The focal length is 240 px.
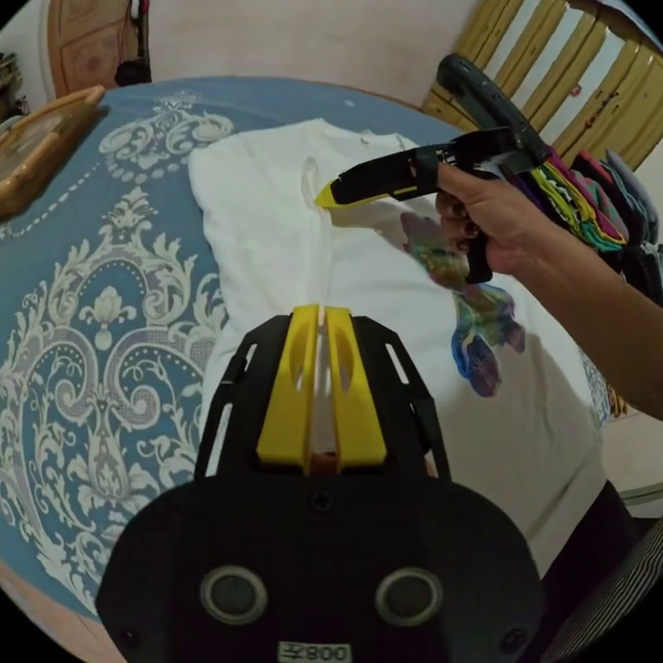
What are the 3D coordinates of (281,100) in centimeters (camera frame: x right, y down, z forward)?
(-13.7, -65.5, 48.9)

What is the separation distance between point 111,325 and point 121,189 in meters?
0.275

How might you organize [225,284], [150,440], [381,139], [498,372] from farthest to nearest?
1. [381,139]
2. [498,372]
3. [225,284]
4. [150,440]

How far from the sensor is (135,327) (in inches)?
9.41

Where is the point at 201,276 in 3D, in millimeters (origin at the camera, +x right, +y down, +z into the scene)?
(-170, -71, 284)

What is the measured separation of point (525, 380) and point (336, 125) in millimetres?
745

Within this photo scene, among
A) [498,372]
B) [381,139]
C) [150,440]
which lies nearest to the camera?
[150,440]

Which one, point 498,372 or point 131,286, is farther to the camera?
point 498,372

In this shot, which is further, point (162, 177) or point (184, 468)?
point (162, 177)

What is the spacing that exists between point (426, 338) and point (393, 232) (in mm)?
191

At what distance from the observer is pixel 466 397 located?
325mm

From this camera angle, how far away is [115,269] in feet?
0.820

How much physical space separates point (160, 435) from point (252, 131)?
0.557 meters

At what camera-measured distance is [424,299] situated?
0.359 m

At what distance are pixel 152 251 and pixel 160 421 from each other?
0.230 meters

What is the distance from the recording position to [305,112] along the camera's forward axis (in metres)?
0.489

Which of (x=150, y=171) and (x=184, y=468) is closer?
(x=184, y=468)

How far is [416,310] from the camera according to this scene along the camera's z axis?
348mm

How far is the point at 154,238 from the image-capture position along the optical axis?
0.282m

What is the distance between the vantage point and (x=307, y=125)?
44.8 centimetres

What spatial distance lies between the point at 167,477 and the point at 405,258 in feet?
1.452

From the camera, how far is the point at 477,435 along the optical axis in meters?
0.310

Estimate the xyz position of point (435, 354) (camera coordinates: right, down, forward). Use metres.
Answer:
(0.150, 0.034, 0.332)
